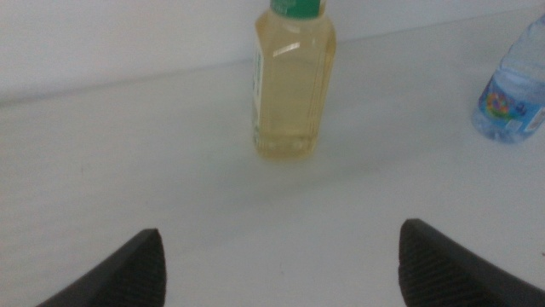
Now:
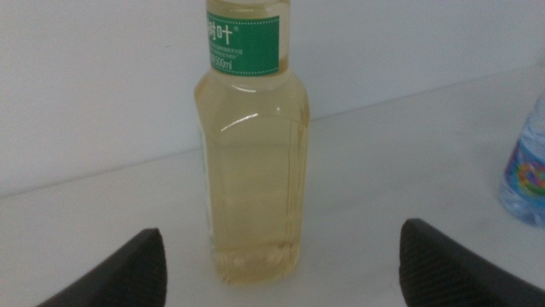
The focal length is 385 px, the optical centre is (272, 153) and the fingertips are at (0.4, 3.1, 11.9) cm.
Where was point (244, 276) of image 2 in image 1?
[276, 155]
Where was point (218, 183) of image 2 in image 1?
[266, 92]
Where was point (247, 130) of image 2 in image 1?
[291, 56]
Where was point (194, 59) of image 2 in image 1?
out of view
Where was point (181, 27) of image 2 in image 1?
out of view
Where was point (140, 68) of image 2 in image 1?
out of view
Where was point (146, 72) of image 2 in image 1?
out of view
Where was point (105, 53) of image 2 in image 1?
out of view
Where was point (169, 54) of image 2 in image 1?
out of view
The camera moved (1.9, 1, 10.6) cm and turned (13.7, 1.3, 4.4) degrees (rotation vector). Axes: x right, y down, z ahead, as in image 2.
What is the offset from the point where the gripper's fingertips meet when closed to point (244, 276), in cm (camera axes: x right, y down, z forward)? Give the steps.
Match in image 1: (276, 155)
Lens distortion: small
Corrected for the turn = (276, 155) rotated by (-13.7, -1.3, -4.4) degrees = (271, 249)
Shift in x = 271 - 244 = 27 px
Pixels from centre = 271 - 272 = -1 px
Depth = (focal length · move right - pixels from centre · move ahead) / shift = (385 · 1.9 - (-1) · 10.6) / 27 = (731.5 - (-10.6)) / 27 = 742.1 / 27 = 27.5 cm
Right of the camera = (x - centre x) · depth / focal length = (244 - 272) · 27.5 / 385 = -2.0 cm
Down from the camera = (y - centre y) · depth / focal length = (276 - 153) · 27.5 / 385 = 8.8 cm
From the fingertips = (right, down, depth) - fingertips = (-2.0, 8.8, 27.5) - (0.4, 3.1, 11.9) = (-2.4, 5.7, 15.6) cm
Between the fingers? no
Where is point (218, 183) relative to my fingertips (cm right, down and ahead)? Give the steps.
Match in image 1: (266, 92)
Lens distortion: small
Corrected for the turn = (266, 92) rotated by (-13.7, -1.3, -4.4) degrees = (256, 186)
Shift in x = 256 - 218 = 38 px
Pixels from centre = 256 - 272 = -16 px
Depth = (focal length · move right - pixels from centre · move ahead) / shift = (385 · 1.9 - (-16) · 10.6) / 38 = (731.5 - (-169.6)) / 38 = 901.1 / 38 = 23.7 cm
Right of the camera = (x - centre x) · depth / focal length = (218 - 272) · 23.7 / 385 = -3.3 cm
Down from the camera = (y - centre y) · depth / focal length = (183 - 153) · 23.7 / 385 = 1.8 cm
From the fingertips = (right, down, depth) - fingertips = (-3.3, 1.8, 23.7) - (0.4, 3.1, 11.9) = (-3.7, -1.3, 11.8) cm
Between the fingers? no
